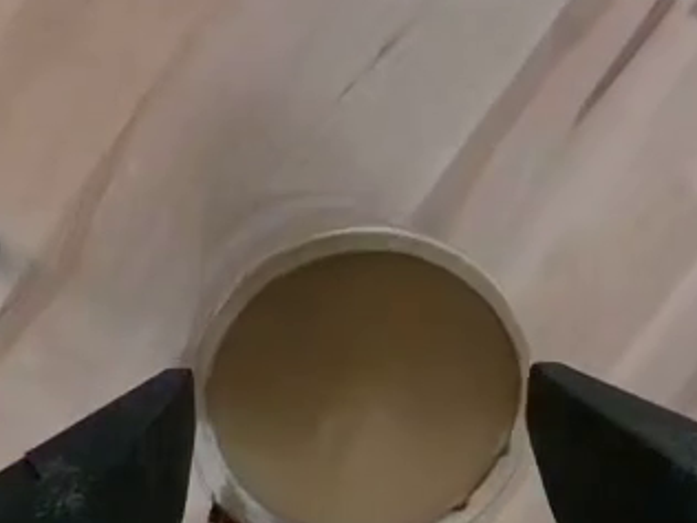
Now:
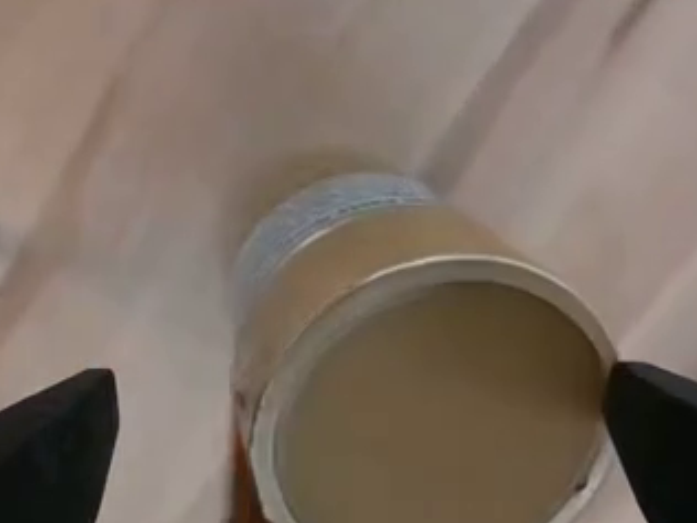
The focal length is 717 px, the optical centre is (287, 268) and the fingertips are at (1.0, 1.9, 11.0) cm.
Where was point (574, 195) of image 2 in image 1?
[553, 245]
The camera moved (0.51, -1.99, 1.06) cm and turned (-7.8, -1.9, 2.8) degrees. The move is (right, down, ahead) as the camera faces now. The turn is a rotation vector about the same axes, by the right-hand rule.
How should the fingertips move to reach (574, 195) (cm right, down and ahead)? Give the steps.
Match in image 1: (553, 245)
Lens distortion: small
Without the rotation = (553, 245) rotated by (7.8, 1.9, -2.8) degrees = (581, 131)
Shift in y = 131 - 195 = -64 px
Pixels from centre = 131 - 268 = -137 px
Depth = (focal length * move down - pixels from centre * move ahead) / shift = (717 * (-1.99) - (-137) * 1.06) / (-64) = (-1426.83 - (-145.22)) / (-64) = -1281.61 / (-64) = 20.0 cm
Right of the camera = (x - centre x) * depth / focal length = (574 - 287) * 20.0 / 717 = 8.0 cm
Down from the camera = (y - centre y) * depth / focal length = (195 - 268) * 20.0 / 717 = -2.0 cm
Offset = (right, down, depth) - fingertips = (8.0, -2.0, 20.0) - (1.0, 1.9, 11.0) = (7.0, -3.9, 9.0) cm
Between the fingers? no
